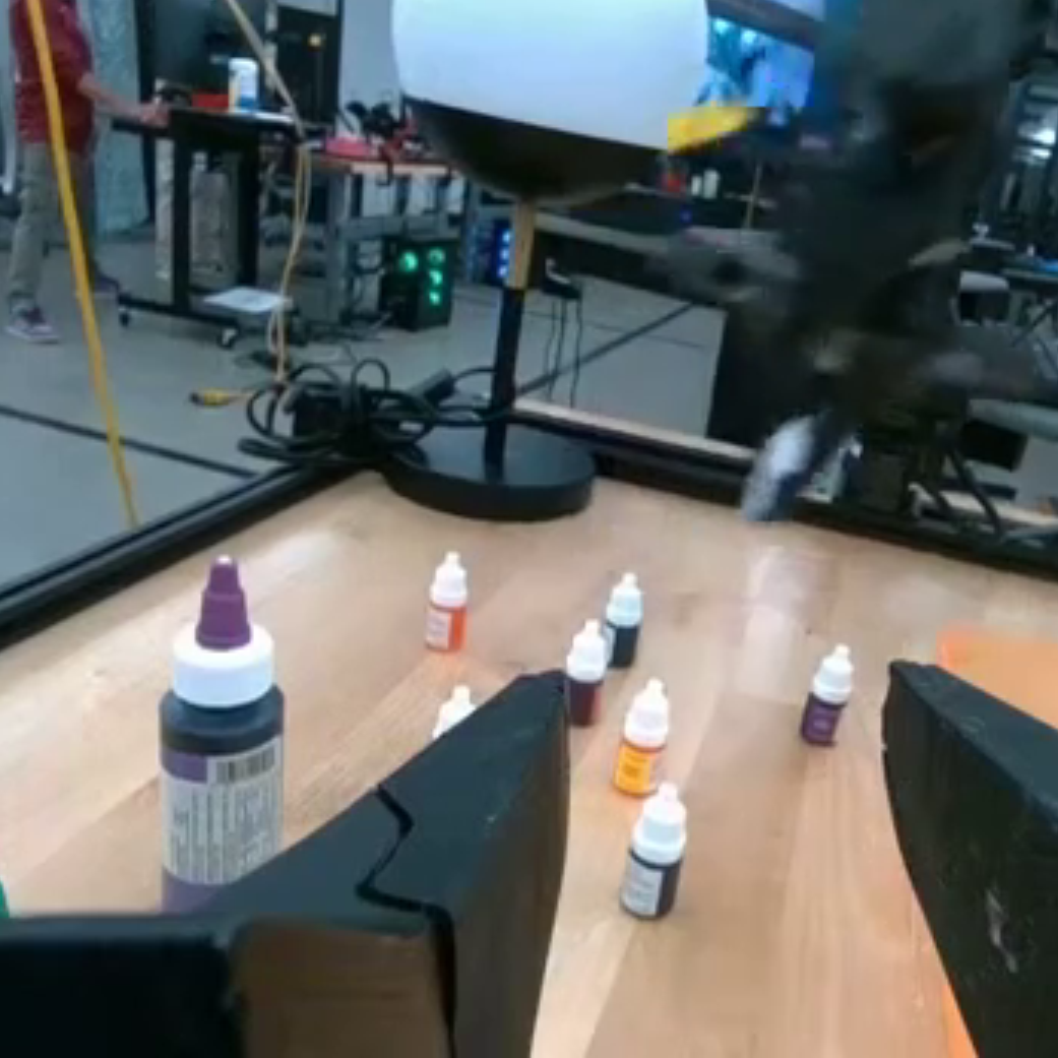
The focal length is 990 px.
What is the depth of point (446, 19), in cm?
56.2
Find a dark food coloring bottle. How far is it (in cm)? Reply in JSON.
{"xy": [589, 644], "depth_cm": 43.7}
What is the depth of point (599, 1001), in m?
0.30
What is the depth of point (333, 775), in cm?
38.6
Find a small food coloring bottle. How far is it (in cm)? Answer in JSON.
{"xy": [650, 718], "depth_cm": 39.7}
